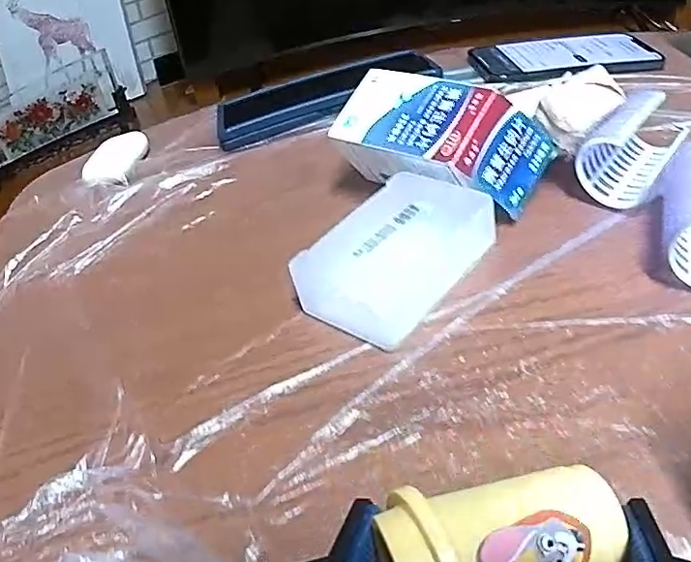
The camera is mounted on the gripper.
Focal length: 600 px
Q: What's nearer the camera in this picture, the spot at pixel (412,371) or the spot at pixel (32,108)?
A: spot at pixel (412,371)
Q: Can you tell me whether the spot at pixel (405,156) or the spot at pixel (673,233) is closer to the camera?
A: spot at pixel (673,233)
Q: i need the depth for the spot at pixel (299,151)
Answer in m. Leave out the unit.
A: 0.379
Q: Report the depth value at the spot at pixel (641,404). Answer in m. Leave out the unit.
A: 0.187
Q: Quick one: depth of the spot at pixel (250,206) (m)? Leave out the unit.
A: 0.340
